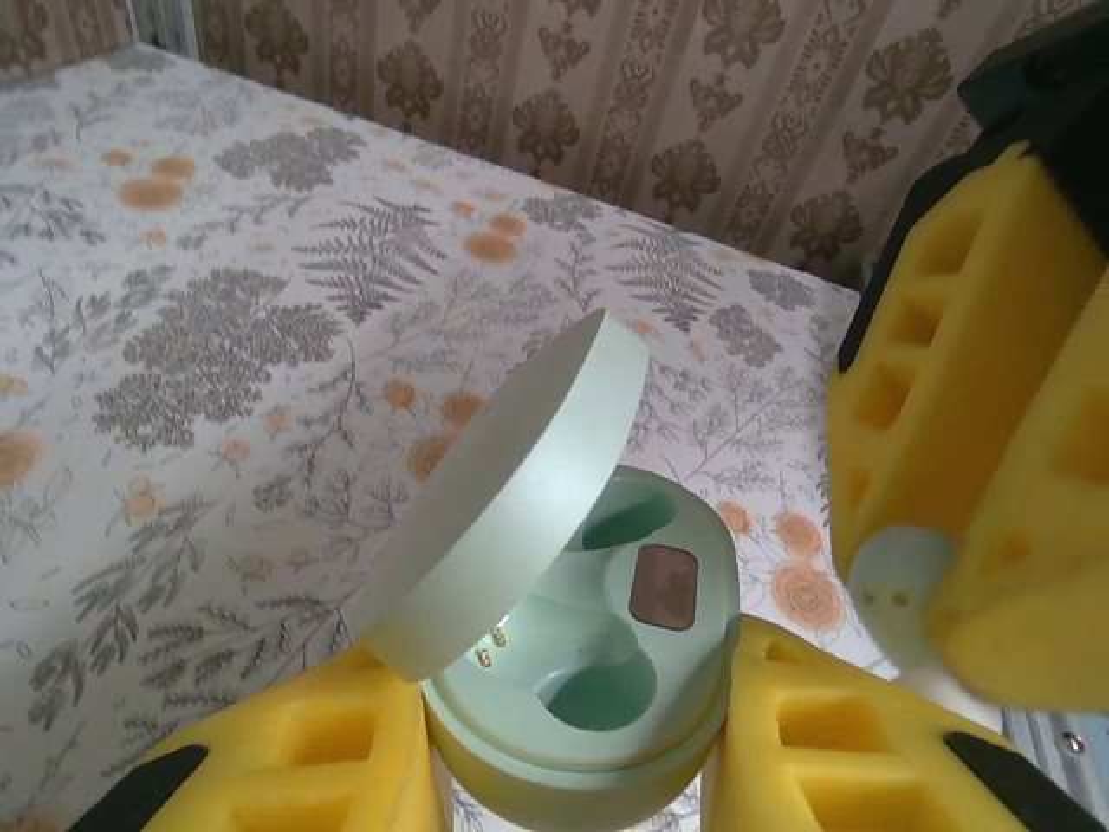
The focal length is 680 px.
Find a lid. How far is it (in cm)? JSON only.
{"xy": [498, 510], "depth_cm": 6.1}
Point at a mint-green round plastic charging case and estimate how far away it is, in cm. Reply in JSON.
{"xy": [513, 590], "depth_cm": 6.2}
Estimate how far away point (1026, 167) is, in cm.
8.8
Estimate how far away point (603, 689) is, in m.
0.079
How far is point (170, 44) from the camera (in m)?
0.672
